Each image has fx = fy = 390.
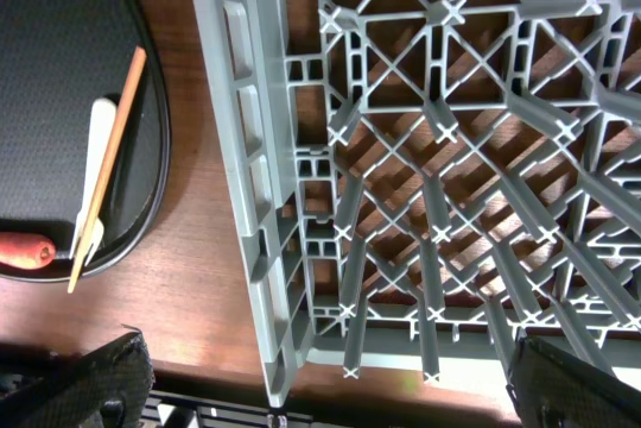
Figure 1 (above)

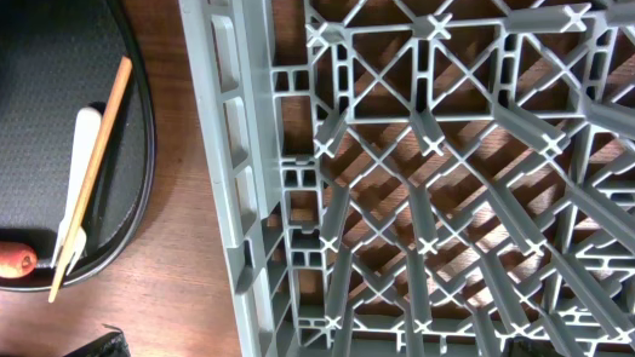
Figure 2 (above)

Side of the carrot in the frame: left.
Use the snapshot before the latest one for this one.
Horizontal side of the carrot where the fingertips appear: right
